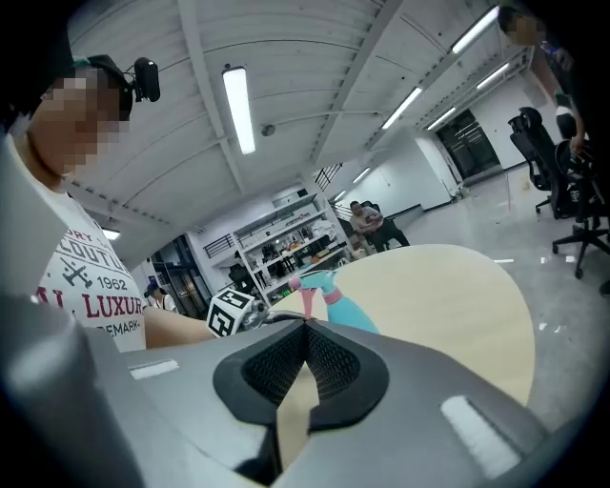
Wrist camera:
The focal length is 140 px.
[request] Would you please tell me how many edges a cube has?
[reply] A cube has 12 edges.
[request] Which one is farther, camera-wise: point 188,176 or point 223,334?
[reply] point 188,176
[request] closer to camera: the bottle @ 338,302 or point 314,189?
[reply] the bottle @ 338,302
[request] Between point 181,196 and point 254,319, what's closest to the camera?
[reply] point 254,319
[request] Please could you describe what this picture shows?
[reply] A wide-angle view past a gripper shows a light-coloured round surface with a spray bottle, a person in a white printed T-shirt on the left, and a large room with shelves, office chairs and other people in the background.
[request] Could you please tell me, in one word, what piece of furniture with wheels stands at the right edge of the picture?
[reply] Chair
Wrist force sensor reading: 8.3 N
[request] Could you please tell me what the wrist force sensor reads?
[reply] The wrist force sensor reads 8.3 N.
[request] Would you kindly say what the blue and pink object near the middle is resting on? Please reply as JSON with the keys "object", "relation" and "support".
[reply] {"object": "blue and pink spray bottle", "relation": "on", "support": "round table"}
